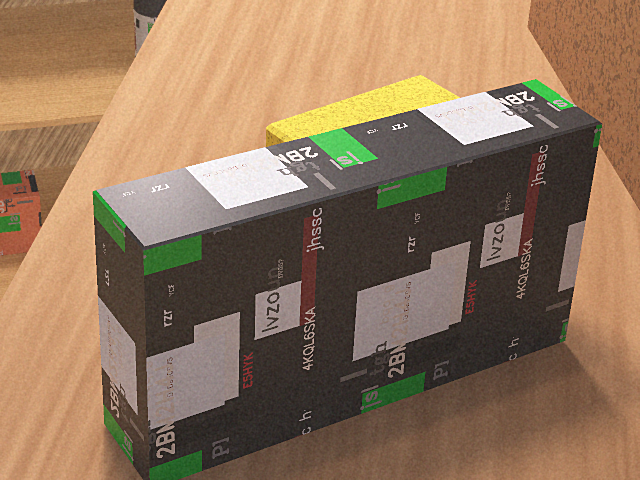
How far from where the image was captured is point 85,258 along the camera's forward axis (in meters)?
0.573

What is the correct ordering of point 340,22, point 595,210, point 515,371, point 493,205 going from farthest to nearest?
point 340,22 > point 595,210 > point 515,371 > point 493,205

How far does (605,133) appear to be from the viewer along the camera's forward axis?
65.9cm

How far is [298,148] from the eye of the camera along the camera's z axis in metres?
0.464

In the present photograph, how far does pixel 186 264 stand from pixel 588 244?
0.229 meters

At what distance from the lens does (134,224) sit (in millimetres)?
423

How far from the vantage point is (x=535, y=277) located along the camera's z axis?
512 millimetres

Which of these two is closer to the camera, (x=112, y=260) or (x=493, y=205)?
(x=112, y=260)

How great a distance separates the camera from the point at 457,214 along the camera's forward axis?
0.474m

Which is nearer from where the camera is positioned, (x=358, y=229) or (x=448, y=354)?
(x=358, y=229)

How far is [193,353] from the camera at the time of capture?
0.443 m

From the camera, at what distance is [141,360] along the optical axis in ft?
1.439

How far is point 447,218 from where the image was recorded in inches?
18.60

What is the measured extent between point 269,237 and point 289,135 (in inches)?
7.17

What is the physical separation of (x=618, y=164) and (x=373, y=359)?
0.681 ft

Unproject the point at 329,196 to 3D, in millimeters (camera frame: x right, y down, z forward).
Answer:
(3, -13, 441)

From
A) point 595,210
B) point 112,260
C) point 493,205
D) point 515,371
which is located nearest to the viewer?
point 112,260

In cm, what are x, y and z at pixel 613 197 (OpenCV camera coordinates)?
(12.8, -1.8, 62.9)

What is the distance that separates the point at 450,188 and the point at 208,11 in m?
0.339

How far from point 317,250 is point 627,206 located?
220mm

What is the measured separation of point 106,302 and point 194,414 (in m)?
0.045

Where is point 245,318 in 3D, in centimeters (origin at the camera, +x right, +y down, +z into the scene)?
(-2.3, 2.4, 44.7)

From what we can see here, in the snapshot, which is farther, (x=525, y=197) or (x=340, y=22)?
(x=340, y=22)
